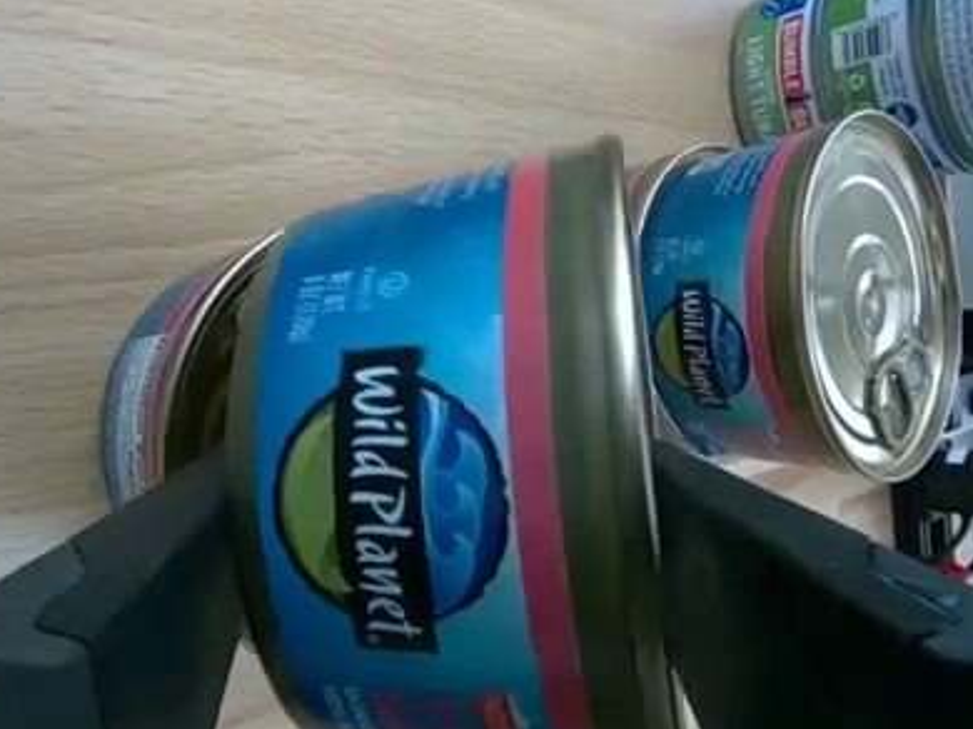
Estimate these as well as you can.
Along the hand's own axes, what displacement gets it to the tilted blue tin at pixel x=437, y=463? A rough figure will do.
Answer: left: 0 centimetres, then up: 2 centimetres, then back: 3 centimetres
